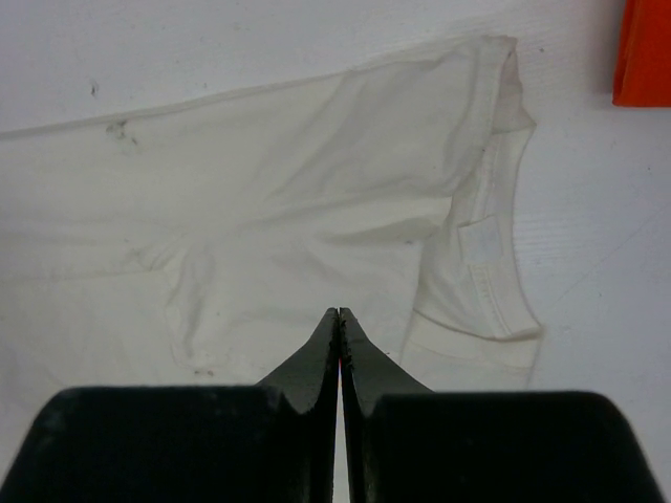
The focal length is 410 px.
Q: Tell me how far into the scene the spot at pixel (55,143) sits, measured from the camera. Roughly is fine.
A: Close to 0.29 meters.
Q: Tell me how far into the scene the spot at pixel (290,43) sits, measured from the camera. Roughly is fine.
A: Close to 0.25 meters.
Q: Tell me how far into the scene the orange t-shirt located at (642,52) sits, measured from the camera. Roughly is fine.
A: Close to 0.19 meters.
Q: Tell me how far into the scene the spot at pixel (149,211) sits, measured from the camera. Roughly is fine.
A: Close to 0.30 meters.
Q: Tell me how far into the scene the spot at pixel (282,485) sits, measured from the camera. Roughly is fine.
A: Close to 0.04 meters.
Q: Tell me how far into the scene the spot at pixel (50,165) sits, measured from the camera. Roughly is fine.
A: Close to 0.30 meters.
